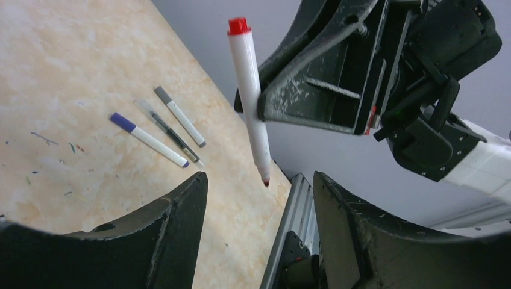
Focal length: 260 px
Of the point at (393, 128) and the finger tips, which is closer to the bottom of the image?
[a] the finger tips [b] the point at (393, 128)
[a] the finger tips
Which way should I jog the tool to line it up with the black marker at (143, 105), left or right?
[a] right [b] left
[b] left
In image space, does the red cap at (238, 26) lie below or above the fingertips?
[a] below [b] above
[b] above
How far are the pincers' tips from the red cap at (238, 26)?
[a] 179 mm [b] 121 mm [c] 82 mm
[c] 82 mm
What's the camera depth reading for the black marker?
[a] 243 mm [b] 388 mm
[b] 388 mm
